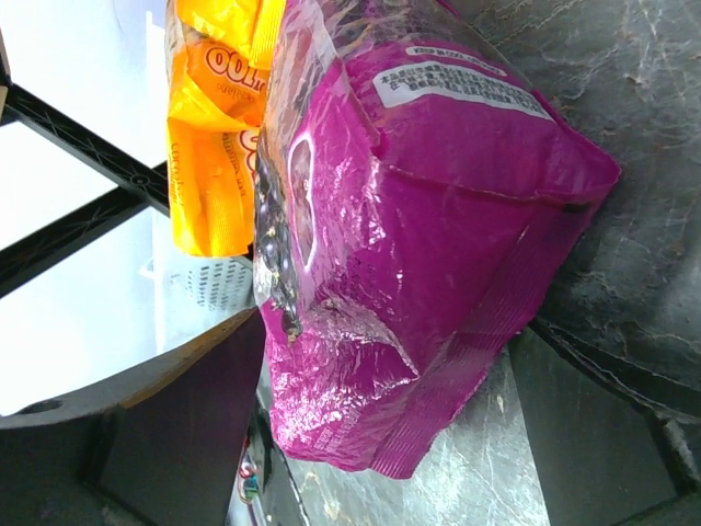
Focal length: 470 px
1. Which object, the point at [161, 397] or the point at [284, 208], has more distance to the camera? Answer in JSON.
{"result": "point at [284, 208]"}
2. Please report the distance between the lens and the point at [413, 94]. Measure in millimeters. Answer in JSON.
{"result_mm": 92}
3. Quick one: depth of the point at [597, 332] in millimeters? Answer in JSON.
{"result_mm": 121}
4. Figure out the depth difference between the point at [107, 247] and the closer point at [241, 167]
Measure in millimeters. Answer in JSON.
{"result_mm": 439}
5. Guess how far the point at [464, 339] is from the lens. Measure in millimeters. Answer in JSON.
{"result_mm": 113}
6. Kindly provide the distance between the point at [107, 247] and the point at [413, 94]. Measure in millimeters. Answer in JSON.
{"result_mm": 774}
